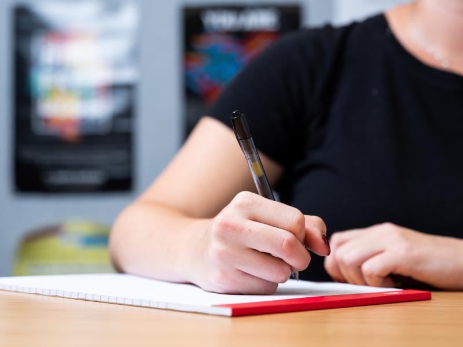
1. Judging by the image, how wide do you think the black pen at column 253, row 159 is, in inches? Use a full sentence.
A gripper closing on the black pen at column 253, row 159 needs an opening of about 0.4 in.
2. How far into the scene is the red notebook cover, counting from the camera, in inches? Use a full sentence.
The red notebook cover appears at a camera distance of 27.6 in.
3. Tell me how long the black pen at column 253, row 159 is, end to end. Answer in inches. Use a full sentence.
Based on the photo, the length of the black pen at column 253, row 159 is estimated at 5.8 in.
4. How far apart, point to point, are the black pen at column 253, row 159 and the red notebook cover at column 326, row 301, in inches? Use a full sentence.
As the crow flies, the black pen at column 253, row 159 to the red notebook cover at column 326, row 301 is 5.6 in.
